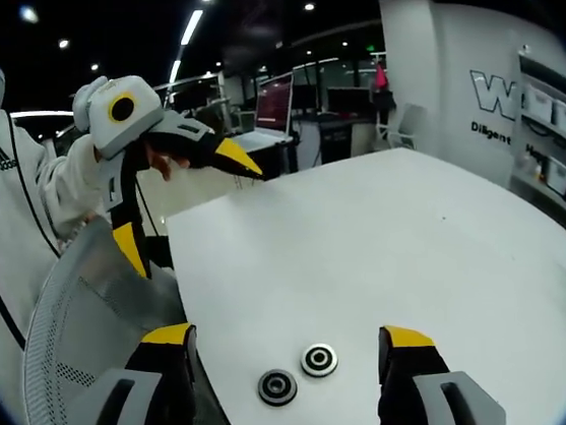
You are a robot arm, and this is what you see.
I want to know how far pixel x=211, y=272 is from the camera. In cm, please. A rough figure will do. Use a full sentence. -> The z-distance from the camera to pixel x=211, y=272 is 36 centimeters.
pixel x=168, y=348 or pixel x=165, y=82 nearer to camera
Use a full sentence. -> From the camera's viewpoint, the closer of pixel x=168, y=348 and pixel x=165, y=82 is pixel x=168, y=348.
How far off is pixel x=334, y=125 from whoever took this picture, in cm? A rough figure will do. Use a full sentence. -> Along the camera's viewing axis, pixel x=334, y=125 is 206 centimeters out.
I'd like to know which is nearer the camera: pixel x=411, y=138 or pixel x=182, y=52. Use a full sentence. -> Of pixel x=411, y=138 and pixel x=182, y=52, nearest the camera position is pixel x=411, y=138.
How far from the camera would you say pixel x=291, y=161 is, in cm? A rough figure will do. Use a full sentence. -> Looking through the camera, pixel x=291, y=161 is about 89 centimeters away.
